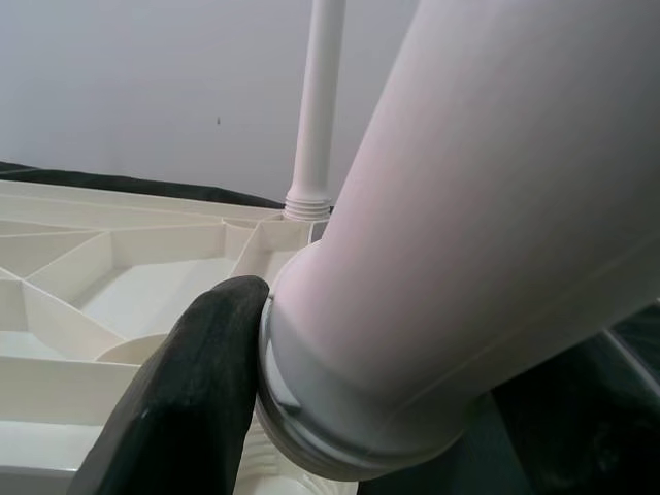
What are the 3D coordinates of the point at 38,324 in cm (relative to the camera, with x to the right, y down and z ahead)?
(-15.6, 4.3, 22.3)

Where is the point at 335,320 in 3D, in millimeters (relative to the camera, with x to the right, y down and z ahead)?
(1, 11, 60)

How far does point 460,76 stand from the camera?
4.6 cm

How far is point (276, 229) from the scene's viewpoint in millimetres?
391

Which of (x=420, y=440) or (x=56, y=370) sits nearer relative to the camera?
(x=420, y=440)

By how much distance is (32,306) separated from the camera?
231 mm

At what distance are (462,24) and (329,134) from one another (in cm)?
36.6

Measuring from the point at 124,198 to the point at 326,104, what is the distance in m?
0.224

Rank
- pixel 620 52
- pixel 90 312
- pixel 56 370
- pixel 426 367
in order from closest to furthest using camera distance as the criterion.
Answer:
pixel 620 52, pixel 426 367, pixel 56 370, pixel 90 312

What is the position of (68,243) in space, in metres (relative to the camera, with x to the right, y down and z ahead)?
(-0.193, 0.000, 0.308)

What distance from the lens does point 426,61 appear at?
0.161ft

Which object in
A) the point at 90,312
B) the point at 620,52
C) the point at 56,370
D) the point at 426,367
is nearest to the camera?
the point at 620,52

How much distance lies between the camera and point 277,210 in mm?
429

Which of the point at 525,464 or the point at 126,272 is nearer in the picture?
the point at 525,464

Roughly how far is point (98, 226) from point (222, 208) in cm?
11.3

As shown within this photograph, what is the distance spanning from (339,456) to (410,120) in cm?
5.2

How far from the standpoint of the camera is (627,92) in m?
0.039

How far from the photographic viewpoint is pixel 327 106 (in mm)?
393

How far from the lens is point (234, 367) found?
6.1 cm

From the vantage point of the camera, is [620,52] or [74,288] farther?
[74,288]

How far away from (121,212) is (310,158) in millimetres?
185

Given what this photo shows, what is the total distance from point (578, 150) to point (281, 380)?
0.053m

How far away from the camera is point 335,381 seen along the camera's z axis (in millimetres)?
64
